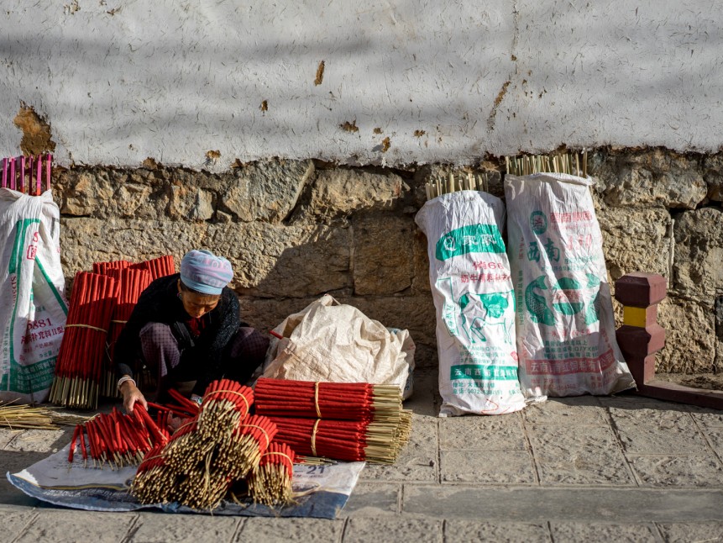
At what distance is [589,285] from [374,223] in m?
1.27

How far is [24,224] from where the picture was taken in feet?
15.0

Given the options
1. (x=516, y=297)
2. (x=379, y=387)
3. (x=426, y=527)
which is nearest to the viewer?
(x=426, y=527)

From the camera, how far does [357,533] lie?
3016 mm

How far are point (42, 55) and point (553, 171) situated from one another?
3.00 m

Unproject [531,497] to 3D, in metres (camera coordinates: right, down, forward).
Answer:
(0.69, 0.91, 3.27)

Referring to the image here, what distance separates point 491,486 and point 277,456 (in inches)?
35.6

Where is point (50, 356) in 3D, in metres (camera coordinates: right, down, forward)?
(-1.76, 0.48, 4.56)

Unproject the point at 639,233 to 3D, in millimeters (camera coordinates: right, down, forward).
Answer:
(1591, -219, 4632)

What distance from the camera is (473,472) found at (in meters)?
3.51

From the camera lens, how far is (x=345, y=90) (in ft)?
15.1

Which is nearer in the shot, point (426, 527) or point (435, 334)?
point (426, 527)

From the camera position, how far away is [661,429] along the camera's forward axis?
3904 millimetres

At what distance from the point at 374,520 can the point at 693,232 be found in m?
2.67

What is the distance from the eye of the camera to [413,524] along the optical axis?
3072mm

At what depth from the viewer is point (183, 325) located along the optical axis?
4181mm

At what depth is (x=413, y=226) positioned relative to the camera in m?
4.71

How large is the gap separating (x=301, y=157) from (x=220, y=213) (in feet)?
1.91

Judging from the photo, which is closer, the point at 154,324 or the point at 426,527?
the point at 426,527

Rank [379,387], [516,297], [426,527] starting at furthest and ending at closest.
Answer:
[516,297], [379,387], [426,527]

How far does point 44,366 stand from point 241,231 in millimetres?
1344

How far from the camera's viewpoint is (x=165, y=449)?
126 inches
